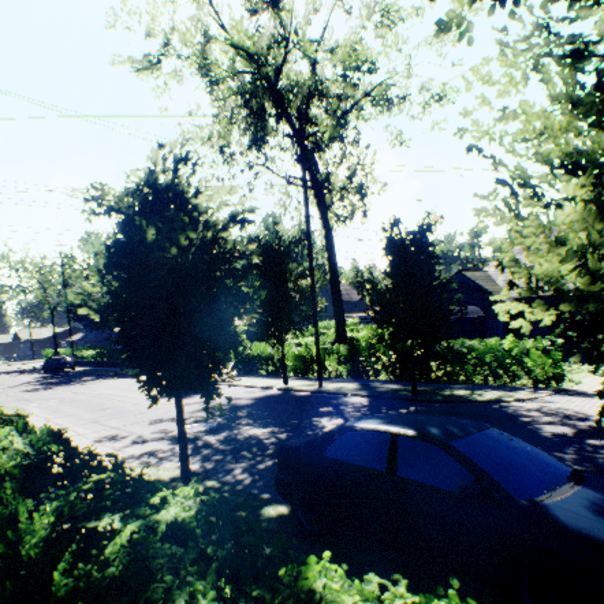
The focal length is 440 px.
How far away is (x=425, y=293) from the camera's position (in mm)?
15394

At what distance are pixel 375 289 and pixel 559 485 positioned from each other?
11.5 m

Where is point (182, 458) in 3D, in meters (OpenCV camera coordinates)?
(-2.36, 3.08, 8.18)

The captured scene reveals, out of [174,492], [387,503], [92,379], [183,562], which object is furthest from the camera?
[92,379]

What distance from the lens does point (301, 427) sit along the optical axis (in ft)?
41.1

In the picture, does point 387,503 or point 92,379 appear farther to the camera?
point 92,379

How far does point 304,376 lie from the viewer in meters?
23.9

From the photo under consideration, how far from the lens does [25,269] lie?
63.4m

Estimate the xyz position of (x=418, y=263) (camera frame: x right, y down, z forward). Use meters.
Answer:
(3.92, -1.23, 15.28)

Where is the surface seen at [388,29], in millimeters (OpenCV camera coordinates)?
(3969, -12500, 22347)

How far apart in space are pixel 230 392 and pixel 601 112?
19423 millimetres

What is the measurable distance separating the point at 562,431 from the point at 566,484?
667 cm

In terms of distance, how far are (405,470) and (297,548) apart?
73.8 inches

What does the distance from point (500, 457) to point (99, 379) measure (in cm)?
3387

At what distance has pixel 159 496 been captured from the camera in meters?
3.54

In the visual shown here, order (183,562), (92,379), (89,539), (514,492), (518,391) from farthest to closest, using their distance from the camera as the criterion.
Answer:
(92,379) > (518,391) > (514,492) > (89,539) > (183,562)

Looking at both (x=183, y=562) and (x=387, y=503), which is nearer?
(x=183, y=562)

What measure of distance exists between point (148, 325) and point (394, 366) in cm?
1381

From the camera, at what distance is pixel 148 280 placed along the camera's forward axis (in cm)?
713

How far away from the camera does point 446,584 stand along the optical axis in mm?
4482

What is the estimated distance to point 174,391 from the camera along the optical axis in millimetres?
8276

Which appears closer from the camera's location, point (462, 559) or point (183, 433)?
point (462, 559)

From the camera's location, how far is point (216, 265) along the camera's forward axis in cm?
736
